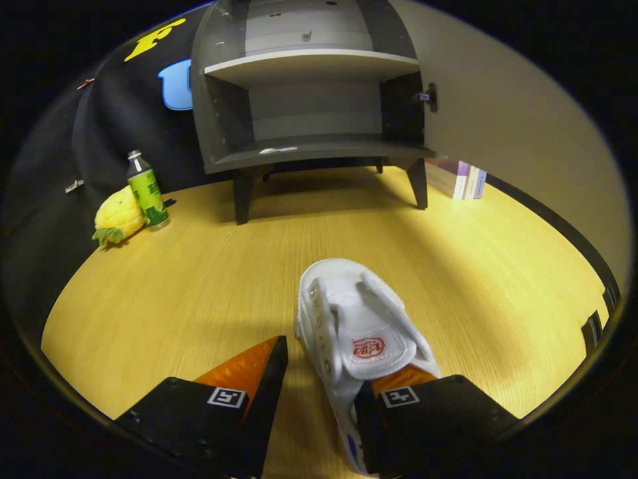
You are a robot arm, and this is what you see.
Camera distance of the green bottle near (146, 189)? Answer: 33 cm from the camera.
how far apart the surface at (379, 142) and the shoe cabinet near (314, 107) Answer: I'd say 23 cm.
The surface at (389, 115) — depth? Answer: About 40 cm from the camera.
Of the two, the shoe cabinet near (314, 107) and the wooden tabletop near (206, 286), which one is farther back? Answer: The shoe cabinet is the more distant one.
